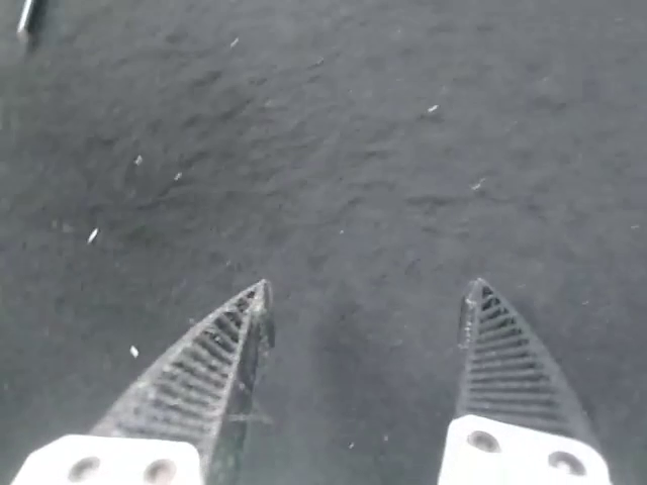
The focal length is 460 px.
By my estimate, the surface at (367, 94) is 0.167 metres from the camera.
The z-distance from the camera to the surface at (116, 42) is 0.167 metres.
Of the surface at (421, 389) and the surface at (249, 320), the one with the larger depth is the surface at (421, 389).
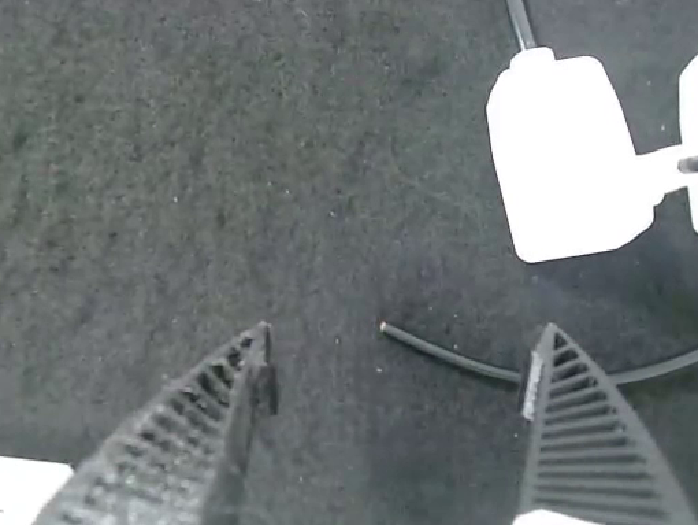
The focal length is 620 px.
By my estimate, the surface at (481, 178) is 0.172 metres from the camera.
The z-distance from the camera to the surface at (227, 210) is 0.174 metres.
Of the surface at (296, 25) and the surface at (676, 352), the one with the larger depth is the surface at (296, 25).
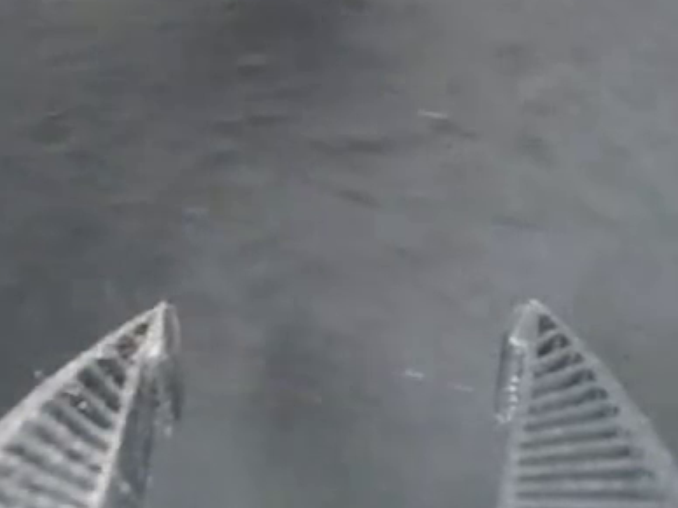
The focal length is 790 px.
By my estimate, the surface at (574, 123) is 0.169 metres from the camera.
The z-distance from the camera to the surface at (299, 60) is 0.162 metres.
Of the surface at (521, 381) and the surface at (193, 248), the one with the larger depth is the surface at (193, 248).
